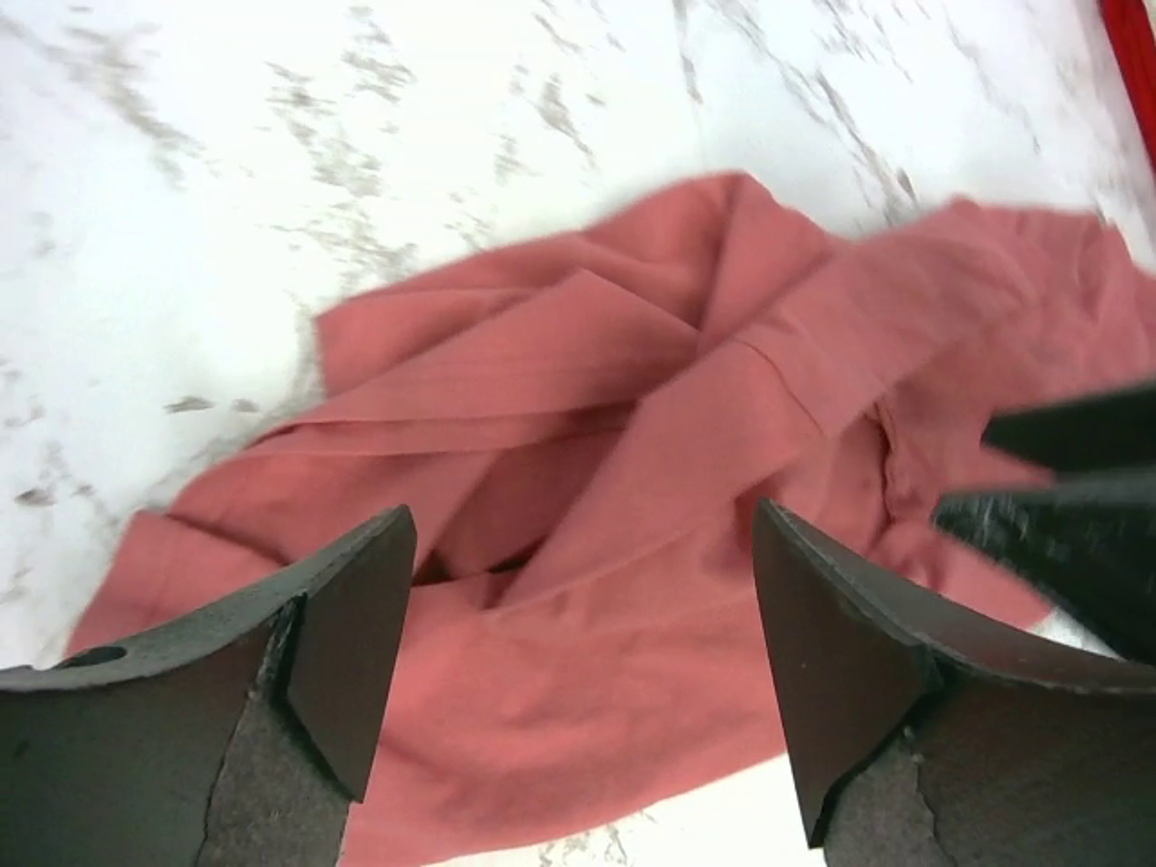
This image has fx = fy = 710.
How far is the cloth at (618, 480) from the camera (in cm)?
30.6
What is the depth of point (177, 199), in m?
0.285
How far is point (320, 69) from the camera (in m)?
0.306
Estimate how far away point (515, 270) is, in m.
0.303
